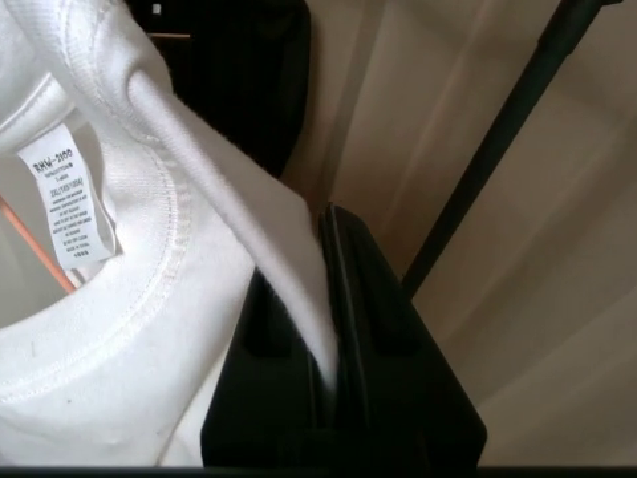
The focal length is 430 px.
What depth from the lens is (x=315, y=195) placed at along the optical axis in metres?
0.835

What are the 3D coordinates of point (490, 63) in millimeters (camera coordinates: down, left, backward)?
(-217, -211, -543)

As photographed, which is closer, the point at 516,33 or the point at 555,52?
the point at 555,52

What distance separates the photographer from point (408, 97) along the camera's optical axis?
624 mm

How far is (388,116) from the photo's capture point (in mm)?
655

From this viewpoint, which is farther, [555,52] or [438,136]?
[438,136]

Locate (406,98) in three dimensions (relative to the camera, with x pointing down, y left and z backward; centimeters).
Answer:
(-20.2, -12.5, -62.6)

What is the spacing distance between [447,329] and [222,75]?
1.895 feet

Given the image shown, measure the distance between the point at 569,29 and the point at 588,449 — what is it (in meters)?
0.746

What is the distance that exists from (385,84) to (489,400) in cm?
60.7

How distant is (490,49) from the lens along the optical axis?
1.753 feet

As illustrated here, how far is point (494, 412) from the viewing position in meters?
0.836

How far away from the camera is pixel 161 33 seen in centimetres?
51.0

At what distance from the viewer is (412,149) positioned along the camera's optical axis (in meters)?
0.662

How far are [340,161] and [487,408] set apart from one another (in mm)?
549

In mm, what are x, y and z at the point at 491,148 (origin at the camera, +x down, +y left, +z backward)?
(-68, -128, -327)

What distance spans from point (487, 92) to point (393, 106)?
0.134m

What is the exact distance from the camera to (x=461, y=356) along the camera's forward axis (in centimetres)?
80.8

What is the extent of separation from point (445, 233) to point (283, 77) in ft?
1.287

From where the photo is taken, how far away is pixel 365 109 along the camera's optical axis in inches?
26.42
